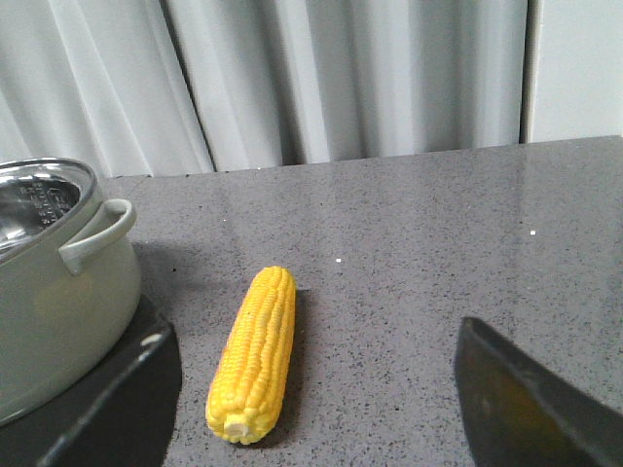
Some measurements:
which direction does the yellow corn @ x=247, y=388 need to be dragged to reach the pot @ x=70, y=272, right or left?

Left

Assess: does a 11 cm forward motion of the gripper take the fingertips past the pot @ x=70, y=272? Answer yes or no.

No

